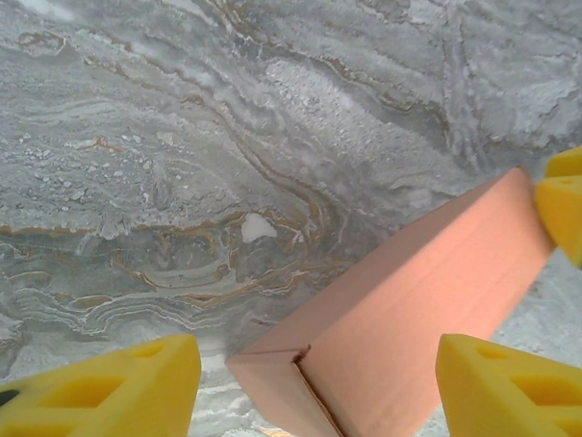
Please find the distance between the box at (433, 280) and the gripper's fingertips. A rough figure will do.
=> 7 cm
